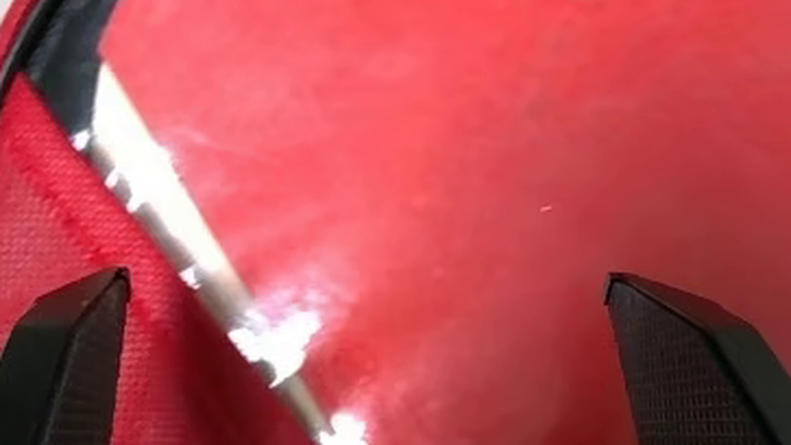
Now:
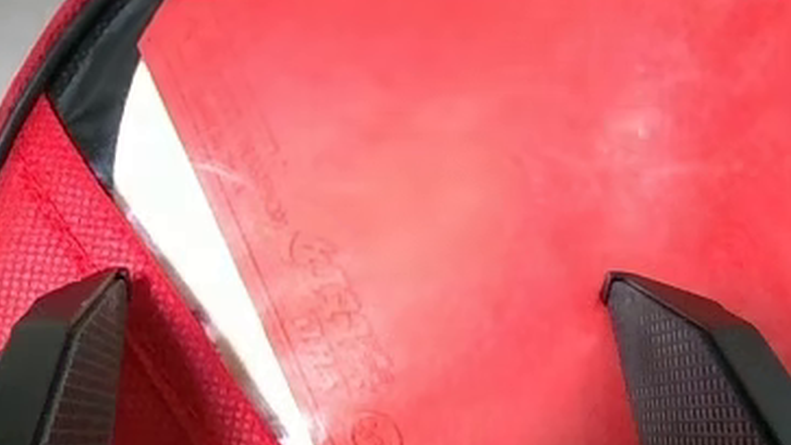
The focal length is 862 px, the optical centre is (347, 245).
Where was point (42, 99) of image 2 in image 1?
[19, 76]
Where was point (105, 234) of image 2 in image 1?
[90, 198]
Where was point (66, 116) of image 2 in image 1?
[43, 92]
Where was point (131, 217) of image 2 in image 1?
[113, 180]
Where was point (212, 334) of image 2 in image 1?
[192, 280]
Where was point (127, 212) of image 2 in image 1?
[108, 176]
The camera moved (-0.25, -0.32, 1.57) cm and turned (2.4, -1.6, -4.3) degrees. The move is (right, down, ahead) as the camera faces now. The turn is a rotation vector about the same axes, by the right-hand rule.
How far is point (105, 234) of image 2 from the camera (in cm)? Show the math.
Match in image 1: (90, 198)
Lens distortion: small
Corrected for the turn = (90, 198) rotated by (-2.4, 1.6, 4.3) degrees = (119, 216)
Disparity in y = 216 - 234 = -18 px
Pixels from centre = 216 - 245 = -29 px
Depth = (focal length * move down - pixels from centre * move ahead) / disparity = (862 * (-0.32) - (-29) * 1.57) / (-18) = (-275.84 - (-45.53)) / (-18) = -230.31 / (-18) = 12.8 cm
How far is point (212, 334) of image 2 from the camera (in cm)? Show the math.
Match in image 1: (192, 280)
Lens distortion: small
Corrected for the turn = (192, 280) rotated by (-2.4, 1.6, 4.3) degrees = (213, 305)
Disparity in y = 305 - 334 = -29 px
Pixels from centre = 305 - 245 = 60 px
Depth = (focal length * move down - pixels from centre * move ahead) / disparity = (862 * (-0.32) - 60 * 1.57) / (-29) = (-275.84 - 94.2) / (-29) = -370.04 / (-29) = 12.8 cm
